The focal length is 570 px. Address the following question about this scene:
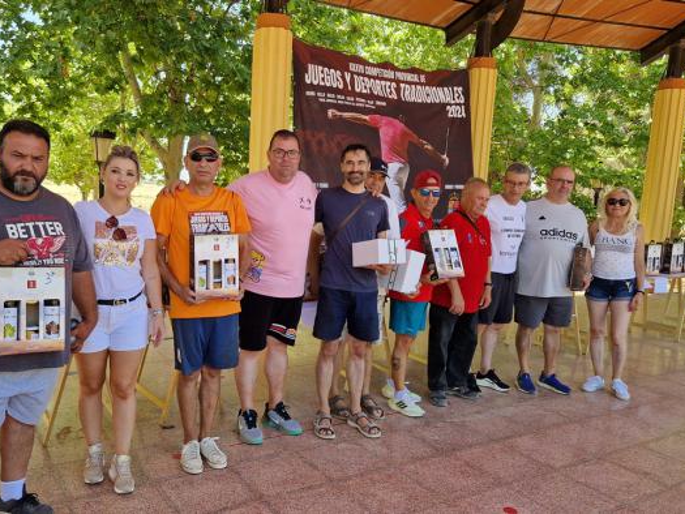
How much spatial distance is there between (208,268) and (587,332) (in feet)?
19.9

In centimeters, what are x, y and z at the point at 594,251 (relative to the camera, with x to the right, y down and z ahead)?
(221, -5, 524)

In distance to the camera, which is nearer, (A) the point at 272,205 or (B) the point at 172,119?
(A) the point at 272,205

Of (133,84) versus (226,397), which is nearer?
(226,397)

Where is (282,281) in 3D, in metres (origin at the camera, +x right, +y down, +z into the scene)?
(-0.37, 0.15, 3.50)

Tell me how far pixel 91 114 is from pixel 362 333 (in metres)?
14.4

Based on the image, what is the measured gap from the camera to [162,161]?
1161 cm

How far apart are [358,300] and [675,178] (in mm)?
7014

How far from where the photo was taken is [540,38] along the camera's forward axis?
27.2 ft

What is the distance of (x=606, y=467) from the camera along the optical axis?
12.2 ft

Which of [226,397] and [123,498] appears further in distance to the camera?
[226,397]

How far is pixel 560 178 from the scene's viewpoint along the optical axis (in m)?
4.85

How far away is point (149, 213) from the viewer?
10.1ft

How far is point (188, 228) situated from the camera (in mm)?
3051

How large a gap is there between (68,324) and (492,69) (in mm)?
6129

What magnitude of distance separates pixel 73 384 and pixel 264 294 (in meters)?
2.17

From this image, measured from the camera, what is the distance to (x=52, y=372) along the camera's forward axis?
7.81 feet

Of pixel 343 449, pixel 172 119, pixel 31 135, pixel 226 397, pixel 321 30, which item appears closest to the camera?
pixel 31 135

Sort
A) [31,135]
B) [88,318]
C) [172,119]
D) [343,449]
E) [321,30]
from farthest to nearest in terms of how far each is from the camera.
[321,30], [172,119], [343,449], [88,318], [31,135]

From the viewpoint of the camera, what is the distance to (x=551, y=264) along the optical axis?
16.1 feet

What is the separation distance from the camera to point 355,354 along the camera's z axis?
13.0ft

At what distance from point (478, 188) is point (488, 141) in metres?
3.07

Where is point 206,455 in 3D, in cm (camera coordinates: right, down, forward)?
(-79, 116, 330)
